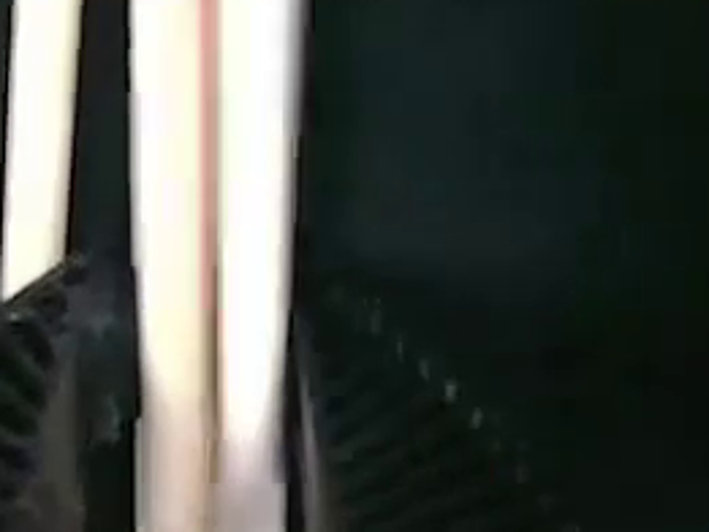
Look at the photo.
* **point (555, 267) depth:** 122 mm
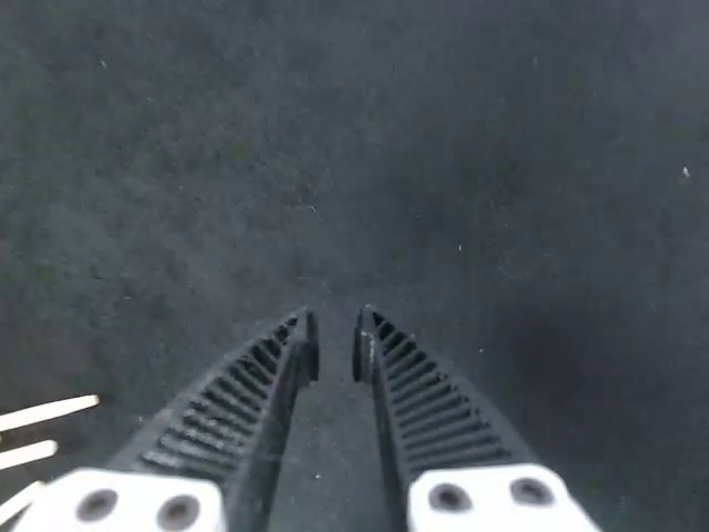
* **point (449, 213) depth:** 192 mm
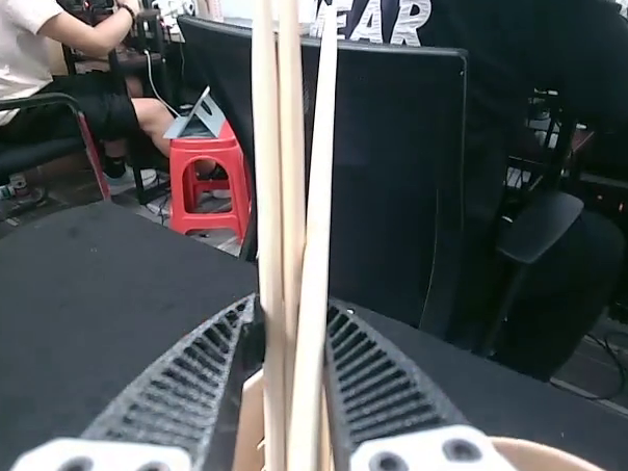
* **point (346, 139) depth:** 609 mm
